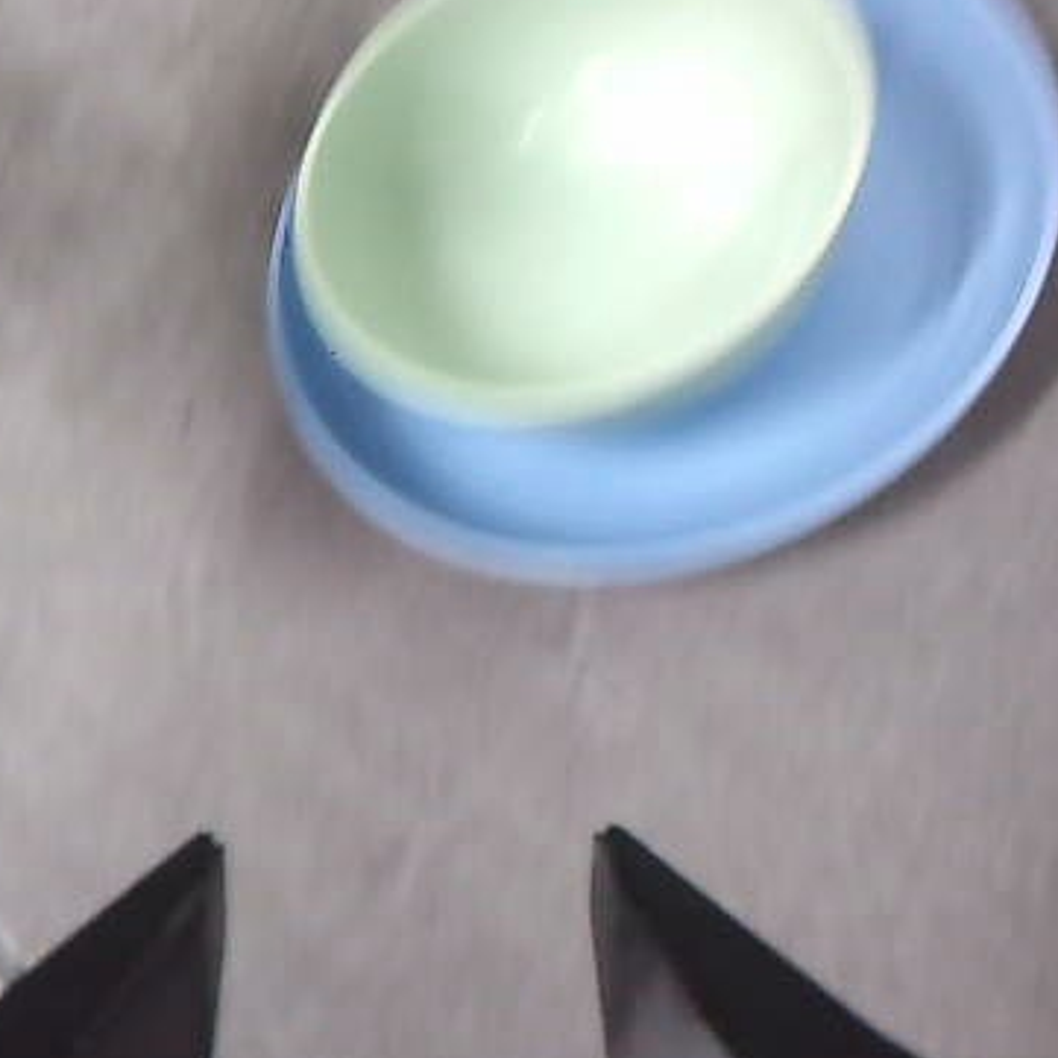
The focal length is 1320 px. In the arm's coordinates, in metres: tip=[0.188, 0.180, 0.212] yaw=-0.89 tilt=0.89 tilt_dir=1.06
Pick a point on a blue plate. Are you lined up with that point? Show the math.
Blue plate: pixel (693, 487)
Going straight down, the gripper lands at: (772, 1047)
Gap right in the picture ~ -0.002 m
Gap up in the picture ~ 0.128 m
Picture right, in the arm's axes = (cos(yaw), sin(yaw)) = (cos(-0.89), sin(-0.89)) = (0.629, -0.777)
Picture up, in the arm's axes = (-sin(yaw), cos(yaw)) = (0.777, 0.629)
Move = gap right * picture right + gap up * picture up = -0.002 * (0.629, -0.777) + 0.128 * (0.777, 0.629) = (0.098, 0.082) m
Target = tip + move = (0.188, 0.180) + (0.098, 0.082) = (0.286, 0.262) m
Distance to move = sqrt(0.098**2 + 0.082**2) = 0.128 m
Lined up (within 0.02 m)? 0.128 >= 0.02, so no
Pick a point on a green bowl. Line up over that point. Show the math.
Green bowl: pixel (584, 165)
Going straight down, the gripper lands at: (772, 1047)
Gap right in the picture ~ -0.021 m
Gap up in the picture ~ 0.225 m
Picture right, in the arm's axes = (cos(yaw), sin(yaw)) = (cos(-0.89), sin(-0.89)) = (0.629, -0.777)
Picture up, in the arm's axes = (-sin(yaw), cos(yaw)) = (0.777, 0.629)
Move = gap right * picture right + gap up * picture up = -0.021 * (0.629, -0.777) + 0.225 * (0.777, 0.629) = (0.162, 0.158) m
Target = tip + move = (0.188, 0.180) + (0.162, 0.158) = (0.350, 0.338) m
Distance to move = sqrt(0.162**2 + 0.158**2) = 0.226 m
Lined up before the move (within 0.02 m)? 0.226 >= 0.02, so no
